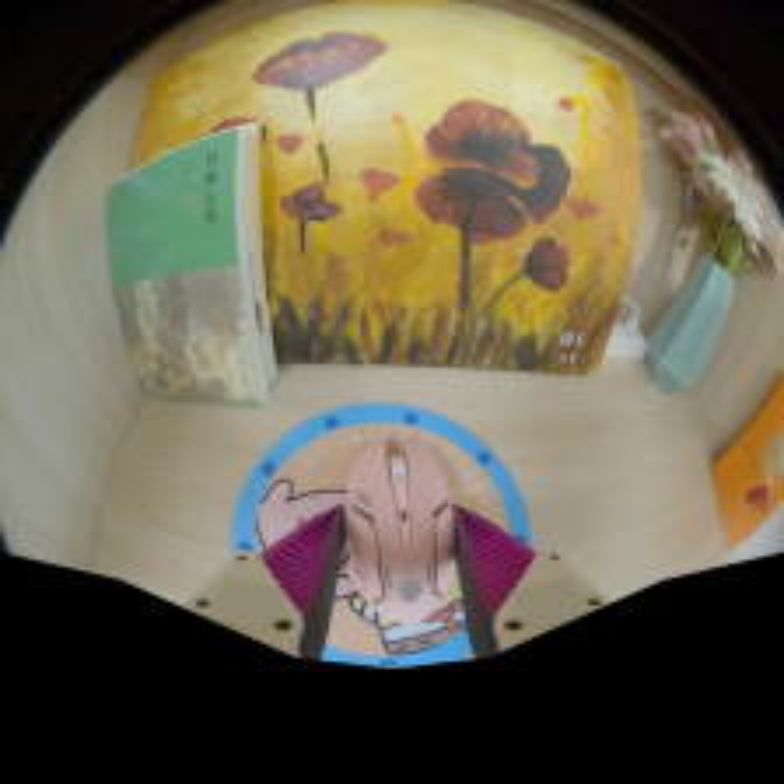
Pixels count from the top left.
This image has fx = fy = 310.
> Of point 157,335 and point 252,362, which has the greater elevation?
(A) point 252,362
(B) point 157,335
(B) point 157,335
